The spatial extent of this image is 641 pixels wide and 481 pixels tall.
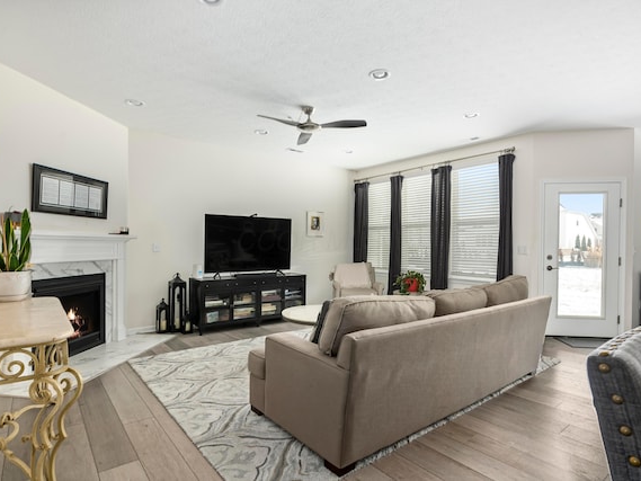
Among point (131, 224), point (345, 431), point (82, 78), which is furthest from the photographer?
point (131, 224)

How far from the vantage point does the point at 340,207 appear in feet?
22.9

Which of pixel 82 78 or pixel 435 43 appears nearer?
pixel 435 43

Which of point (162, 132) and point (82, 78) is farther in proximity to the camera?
point (162, 132)

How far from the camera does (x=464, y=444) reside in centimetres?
224

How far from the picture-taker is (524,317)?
295 centimetres

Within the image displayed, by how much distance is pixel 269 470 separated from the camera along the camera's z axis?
194cm

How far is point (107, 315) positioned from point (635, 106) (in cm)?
603

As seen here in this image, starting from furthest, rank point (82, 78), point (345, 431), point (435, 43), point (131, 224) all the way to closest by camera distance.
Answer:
point (131, 224) → point (82, 78) → point (435, 43) → point (345, 431)

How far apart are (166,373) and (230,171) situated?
10.3ft

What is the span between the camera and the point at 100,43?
261cm

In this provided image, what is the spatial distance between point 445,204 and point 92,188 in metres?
4.58

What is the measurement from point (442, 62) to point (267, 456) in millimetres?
2992

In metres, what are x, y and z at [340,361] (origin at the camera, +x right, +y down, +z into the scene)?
(0.10, 0.60, 1.86)

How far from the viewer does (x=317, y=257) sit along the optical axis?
6.63 metres

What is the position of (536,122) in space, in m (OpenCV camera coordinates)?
(2.47, -1.35, 4.33)

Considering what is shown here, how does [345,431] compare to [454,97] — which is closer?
[345,431]

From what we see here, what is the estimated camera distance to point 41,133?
3.35 meters

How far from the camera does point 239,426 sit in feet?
7.87

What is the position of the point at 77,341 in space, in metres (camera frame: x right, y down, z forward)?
(-2.48, 1.03, 3.72)

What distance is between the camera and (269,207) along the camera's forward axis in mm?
5982

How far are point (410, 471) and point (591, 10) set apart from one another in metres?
2.85

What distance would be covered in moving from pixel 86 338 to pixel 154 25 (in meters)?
3.16
